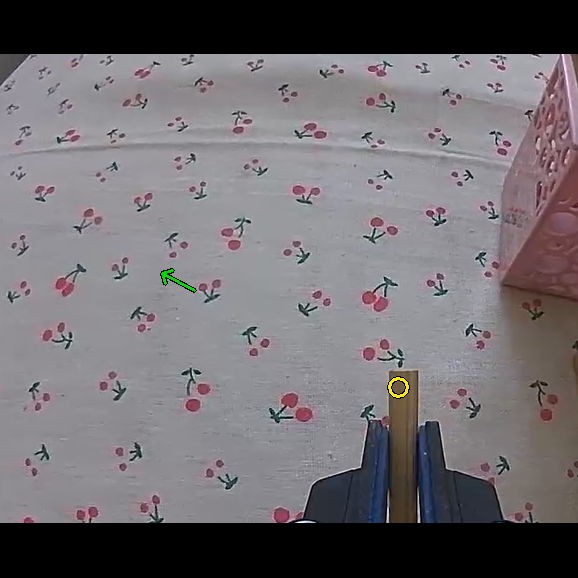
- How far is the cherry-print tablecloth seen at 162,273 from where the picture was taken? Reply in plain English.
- 234 millimeters from the camera.
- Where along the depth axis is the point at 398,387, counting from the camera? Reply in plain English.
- 127 millimeters or so.
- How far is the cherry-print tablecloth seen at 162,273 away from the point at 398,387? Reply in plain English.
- Estimated: 143 millimeters.
